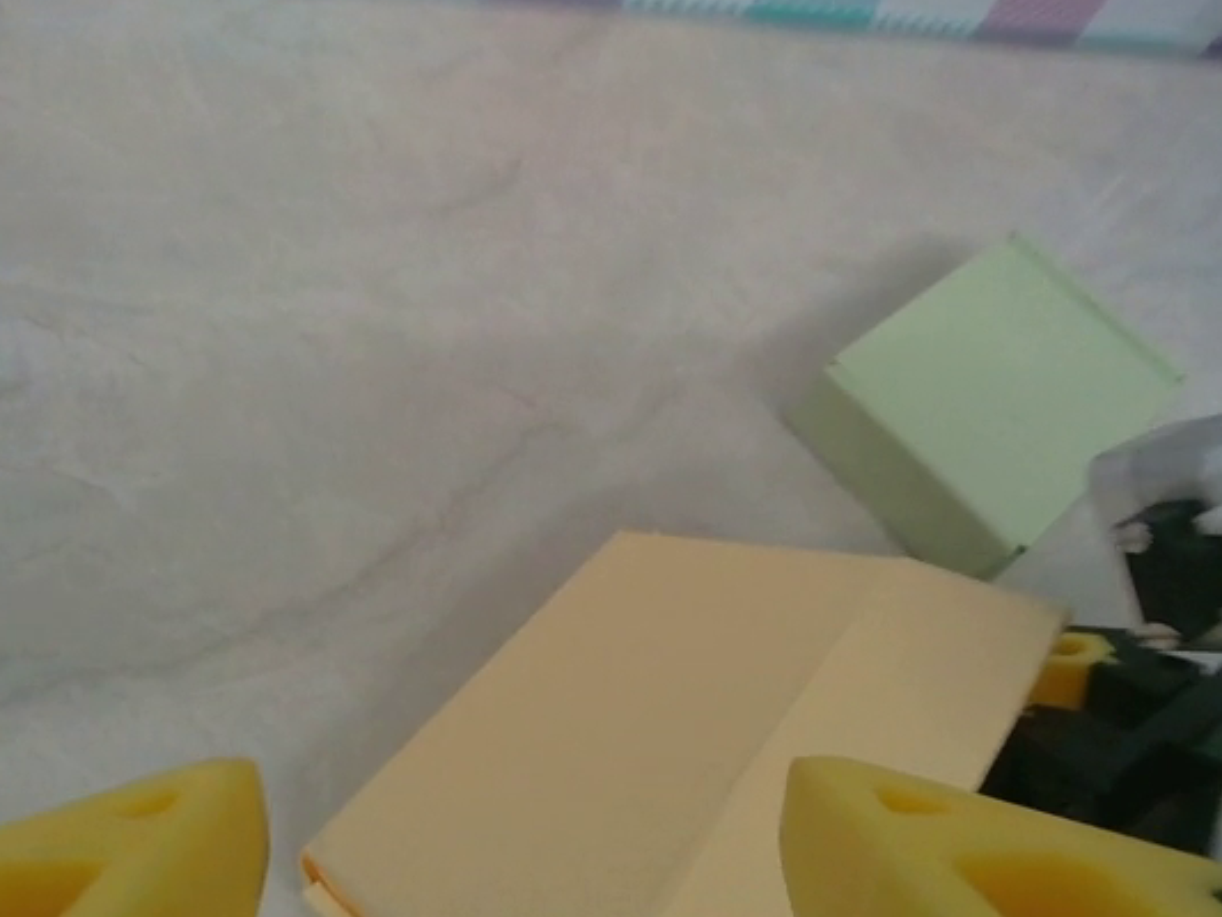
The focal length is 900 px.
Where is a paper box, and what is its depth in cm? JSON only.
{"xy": [966, 416], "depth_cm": 36.3}
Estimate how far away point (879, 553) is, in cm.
37.2
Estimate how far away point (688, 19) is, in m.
0.53
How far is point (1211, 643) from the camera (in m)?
0.16
